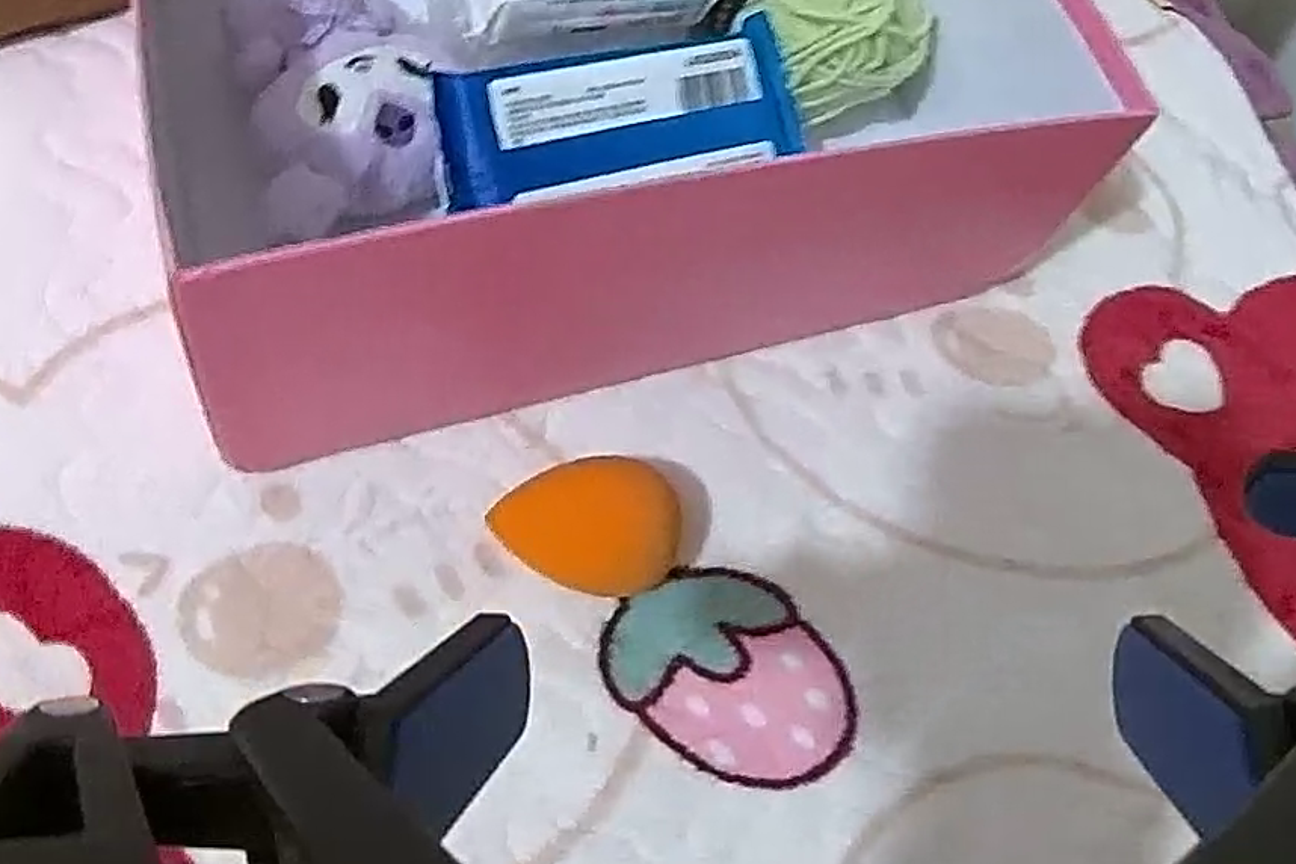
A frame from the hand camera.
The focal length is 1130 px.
Prompt: Is the orange egg-shaped sponge's pixel column index in the image higher than the purple plush's?
(a) no
(b) yes
Response: b

Prompt: Suppose a robot must pull the purple plush, not push it, so it lines up with the image centre. Which side of the purple plush should the gripper hold, right or left?
(a) right
(b) left
Response: a

